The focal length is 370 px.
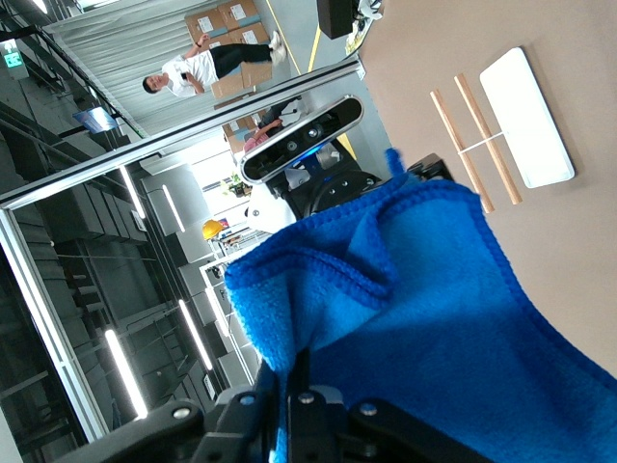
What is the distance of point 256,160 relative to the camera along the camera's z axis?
0.240m

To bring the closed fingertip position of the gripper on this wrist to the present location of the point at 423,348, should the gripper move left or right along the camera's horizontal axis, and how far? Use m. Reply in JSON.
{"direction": "right", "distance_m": 0.058}

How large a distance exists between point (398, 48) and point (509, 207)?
1.638 feet

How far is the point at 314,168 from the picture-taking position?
0.258 metres

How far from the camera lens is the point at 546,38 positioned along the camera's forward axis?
577 millimetres

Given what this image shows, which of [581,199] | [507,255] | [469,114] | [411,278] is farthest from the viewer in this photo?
[507,255]

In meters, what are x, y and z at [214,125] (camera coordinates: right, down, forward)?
(-0.295, -0.327, 1.138)

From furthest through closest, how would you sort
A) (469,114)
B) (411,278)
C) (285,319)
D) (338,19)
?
(338,19) → (469,114) → (411,278) → (285,319)

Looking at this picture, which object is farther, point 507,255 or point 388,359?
point 507,255

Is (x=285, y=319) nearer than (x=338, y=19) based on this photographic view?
Yes

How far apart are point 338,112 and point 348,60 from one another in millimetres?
1084

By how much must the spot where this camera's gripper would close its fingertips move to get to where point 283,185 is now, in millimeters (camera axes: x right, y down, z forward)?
(-8, -92, 92)

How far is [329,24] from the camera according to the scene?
1.041m

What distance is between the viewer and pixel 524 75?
633 mm

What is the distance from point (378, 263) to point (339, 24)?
1.069 meters

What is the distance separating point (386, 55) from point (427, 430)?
1105mm

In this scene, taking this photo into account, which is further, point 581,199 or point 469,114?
point 469,114

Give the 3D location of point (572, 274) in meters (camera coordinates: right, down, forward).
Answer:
(0.510, 0.081, 0.722)

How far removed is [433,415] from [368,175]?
0.160 meters

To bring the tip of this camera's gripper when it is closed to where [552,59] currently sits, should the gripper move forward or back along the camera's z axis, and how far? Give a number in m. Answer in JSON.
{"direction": "forward", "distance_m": 0.417}

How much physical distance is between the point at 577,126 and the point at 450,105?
0.319m

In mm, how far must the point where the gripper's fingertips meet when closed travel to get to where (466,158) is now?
634

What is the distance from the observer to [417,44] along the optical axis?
884 mm

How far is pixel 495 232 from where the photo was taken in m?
0.899

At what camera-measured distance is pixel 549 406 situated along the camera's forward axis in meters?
0.149

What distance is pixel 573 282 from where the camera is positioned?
0.727m

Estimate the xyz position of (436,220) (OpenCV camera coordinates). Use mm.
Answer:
(57, -6, 169)
